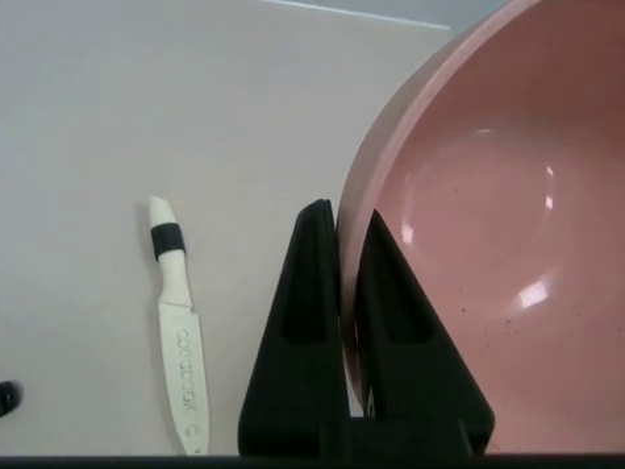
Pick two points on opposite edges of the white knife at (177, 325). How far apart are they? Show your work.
Actual span ~ 2.6 cm
Edge pixels: (159, 327), (199, 323)
Span in the image = sqrt((199 - 159)**2 + (327 - 323)**2) = 40 px
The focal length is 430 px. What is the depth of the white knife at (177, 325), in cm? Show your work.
Depth = focal length * actual span / span in the image = 430 * 2.6 / 40 = 27.9 cm
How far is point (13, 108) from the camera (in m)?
0.365
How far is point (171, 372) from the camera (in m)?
0.273
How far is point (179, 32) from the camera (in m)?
0.534
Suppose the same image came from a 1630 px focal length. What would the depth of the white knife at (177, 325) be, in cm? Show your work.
Depth = focal length * actual span / span in the image = 1630 * 2.6 / 40 = 106.0 cm
